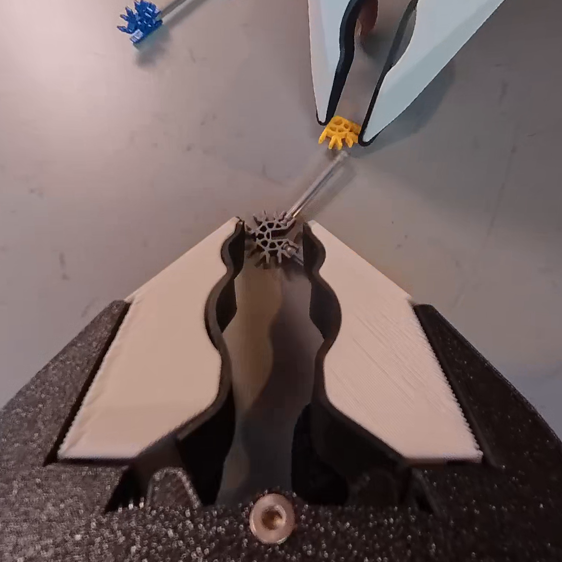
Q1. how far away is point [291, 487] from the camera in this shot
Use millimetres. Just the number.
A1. 137

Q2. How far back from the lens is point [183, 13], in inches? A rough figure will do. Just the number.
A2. 7

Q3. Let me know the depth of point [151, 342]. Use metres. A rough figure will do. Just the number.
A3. 0.09

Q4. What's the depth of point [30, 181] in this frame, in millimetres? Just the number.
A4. 158

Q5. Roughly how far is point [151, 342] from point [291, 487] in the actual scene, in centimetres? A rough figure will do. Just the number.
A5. 8

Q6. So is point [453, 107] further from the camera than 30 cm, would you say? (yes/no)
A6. No

